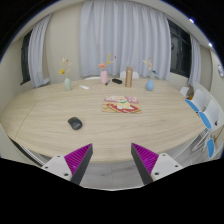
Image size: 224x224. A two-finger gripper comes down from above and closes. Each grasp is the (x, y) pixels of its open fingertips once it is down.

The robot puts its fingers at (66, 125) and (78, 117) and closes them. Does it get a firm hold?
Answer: Yes

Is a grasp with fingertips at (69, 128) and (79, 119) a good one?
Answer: Yes

